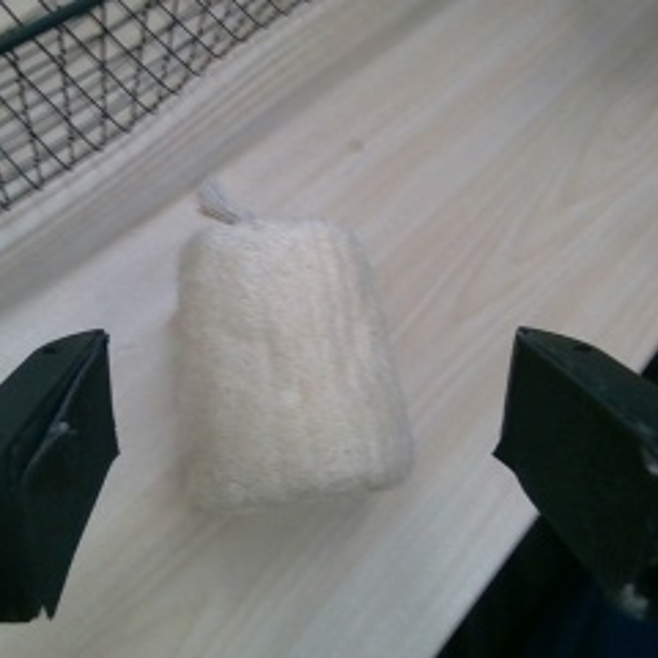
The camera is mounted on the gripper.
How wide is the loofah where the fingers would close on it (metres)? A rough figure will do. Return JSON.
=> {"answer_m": 0.06}
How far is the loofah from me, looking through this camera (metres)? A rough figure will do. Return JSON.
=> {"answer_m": 0.15}
